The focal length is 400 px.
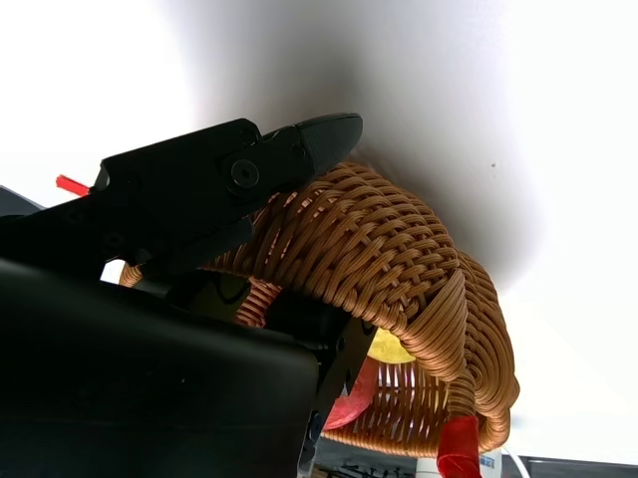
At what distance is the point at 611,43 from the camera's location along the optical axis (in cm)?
11.6

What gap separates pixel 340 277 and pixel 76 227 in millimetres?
64

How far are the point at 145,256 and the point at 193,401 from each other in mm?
27

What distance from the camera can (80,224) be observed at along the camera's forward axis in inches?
2.56

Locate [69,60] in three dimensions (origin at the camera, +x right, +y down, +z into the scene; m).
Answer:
(-0.111, -0.080, 0.171)

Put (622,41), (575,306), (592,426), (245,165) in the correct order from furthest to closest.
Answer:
(592,426), (575,306), (622,41), (245,165)

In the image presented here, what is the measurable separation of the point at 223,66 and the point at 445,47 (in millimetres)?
84

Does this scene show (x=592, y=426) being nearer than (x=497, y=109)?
No

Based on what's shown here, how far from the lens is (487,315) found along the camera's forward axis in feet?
0.529

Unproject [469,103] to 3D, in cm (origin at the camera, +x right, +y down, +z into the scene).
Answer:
(5.4, -5.1, 14.4)

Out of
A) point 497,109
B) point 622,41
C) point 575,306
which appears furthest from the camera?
point 575,306

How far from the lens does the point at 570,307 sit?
24.1 cm

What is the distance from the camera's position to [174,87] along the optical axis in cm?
17.0

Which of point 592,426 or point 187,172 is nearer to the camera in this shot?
point 187,172

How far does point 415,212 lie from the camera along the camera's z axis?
132mm

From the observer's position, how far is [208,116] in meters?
0.180

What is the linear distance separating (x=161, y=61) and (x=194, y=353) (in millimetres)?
141

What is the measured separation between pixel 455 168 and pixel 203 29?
115 mm

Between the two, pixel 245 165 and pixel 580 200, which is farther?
pixel 580 200

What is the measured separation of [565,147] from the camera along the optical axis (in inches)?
5.89

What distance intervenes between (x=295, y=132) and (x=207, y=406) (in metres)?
0.059

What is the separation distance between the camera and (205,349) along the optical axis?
66 millimetres

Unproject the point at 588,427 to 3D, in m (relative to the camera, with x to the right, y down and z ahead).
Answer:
(0.302, 0.211, 0.439)
